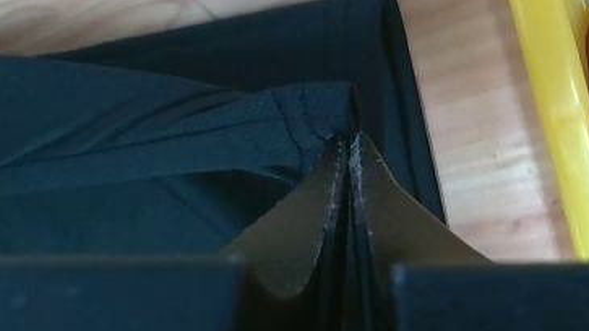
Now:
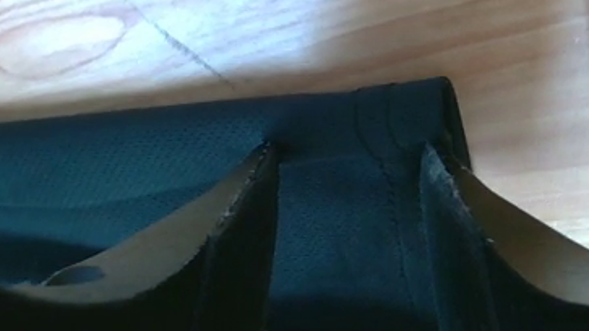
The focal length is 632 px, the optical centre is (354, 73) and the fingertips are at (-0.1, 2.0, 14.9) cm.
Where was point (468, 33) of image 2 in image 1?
out of view
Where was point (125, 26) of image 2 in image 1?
[182, 7]
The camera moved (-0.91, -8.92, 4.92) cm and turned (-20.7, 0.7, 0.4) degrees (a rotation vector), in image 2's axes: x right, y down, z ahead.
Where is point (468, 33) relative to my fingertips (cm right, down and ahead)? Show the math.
Match in image 1: out of view, so can't triangulate
Estimated depth ≈ 13.4 cm
Right of the camera = (x - centre x) · depth / focal length = (468 - 354) · 13.4 / 632 = 2.4 cm
Down from the camera = (y - centre y) · depth / focal length = (33 - 73) · 13.4 / 632 = -0.8 cm
Offset = (right, down, depth) - fingertips = (2.4, -0.8, 13.4) - (-0.1, 2.0, 14.9) = (2.5, -2.8, -1.5) cm
Between the fingers? no
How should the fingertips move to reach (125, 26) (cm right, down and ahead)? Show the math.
Match in image 1: (182, 7)
Lens distortion: small
With the camera's turn undone = (182, 7) rotated by (20.7, -0.7, -0.4) degrees = (152, -244)
Disparity in y = -244 - 26 = -270 px
Pixels from centre = -244 - 73 = -317 px
Depth = (focal length · move down - pixels from centre · move ahead) / disparity = (632 · (-8.92) - (-317) · 4.92) / (-270) = (-5637.44 - (-1559.64)) / (-270) = -4077.8 / (-270) = 15.1 cm
Right of the camera = (x - centre x) · depth / focal length = (125 - 354) · 15.1 / 632 = -5.5 cm
Down from the camera = (y - centre y) · depth / focal length = (26 - 73) · 15.1 / 632 = -1.1 cm
Offset = (right, down, depth) - fingertips = (-5.5, -1.1, 15.1) - (-0.1, 2.0, 14.9) = (-5.4, -3.1, 0.2) cm
Between the fingers? no
